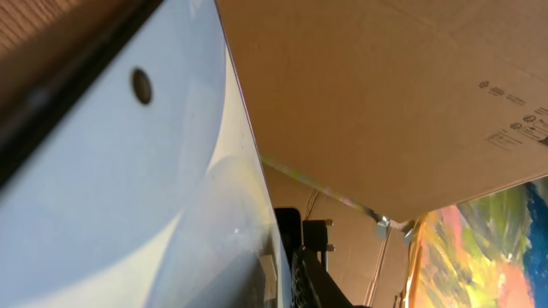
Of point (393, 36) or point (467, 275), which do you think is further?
point (467, 275)

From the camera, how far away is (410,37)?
0.417 m

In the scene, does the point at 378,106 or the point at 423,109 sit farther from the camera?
the point at 378,106

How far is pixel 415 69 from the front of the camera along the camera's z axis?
1.508ft

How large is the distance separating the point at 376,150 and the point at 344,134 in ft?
0.295

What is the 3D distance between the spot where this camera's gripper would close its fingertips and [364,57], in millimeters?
457

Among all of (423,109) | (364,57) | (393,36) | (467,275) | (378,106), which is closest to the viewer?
(393,36)

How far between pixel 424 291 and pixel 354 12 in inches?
37.11

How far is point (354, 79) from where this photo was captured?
1.723 ft

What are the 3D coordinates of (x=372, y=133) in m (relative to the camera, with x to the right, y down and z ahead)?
(0.224, -0.048, 0.642)

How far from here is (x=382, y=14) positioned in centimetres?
40.4

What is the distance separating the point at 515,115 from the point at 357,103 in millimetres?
263

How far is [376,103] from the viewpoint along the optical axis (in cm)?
55.8

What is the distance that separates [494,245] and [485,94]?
35.12 inches

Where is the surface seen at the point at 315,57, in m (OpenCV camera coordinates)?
(0.076, -0.180, 0.515)

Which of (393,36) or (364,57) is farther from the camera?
(364,57)

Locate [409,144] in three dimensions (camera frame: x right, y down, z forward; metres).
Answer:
(0.304, -0.024, 0.626)

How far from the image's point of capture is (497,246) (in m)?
1.047

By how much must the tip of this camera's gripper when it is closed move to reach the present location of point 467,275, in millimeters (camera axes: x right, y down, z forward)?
(699, 404, 899)

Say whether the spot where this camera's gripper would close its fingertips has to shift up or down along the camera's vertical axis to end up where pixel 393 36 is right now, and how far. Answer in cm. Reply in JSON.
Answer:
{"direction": "up", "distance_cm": 21.6}

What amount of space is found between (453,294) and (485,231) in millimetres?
286

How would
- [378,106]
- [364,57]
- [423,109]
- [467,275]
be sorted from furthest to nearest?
[467,275] > [378,106] > [423,109] > [364,57]

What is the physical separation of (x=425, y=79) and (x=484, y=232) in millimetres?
911

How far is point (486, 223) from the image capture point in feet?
3.511

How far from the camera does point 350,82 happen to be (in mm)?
536

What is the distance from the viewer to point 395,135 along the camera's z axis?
61.8 centimetres
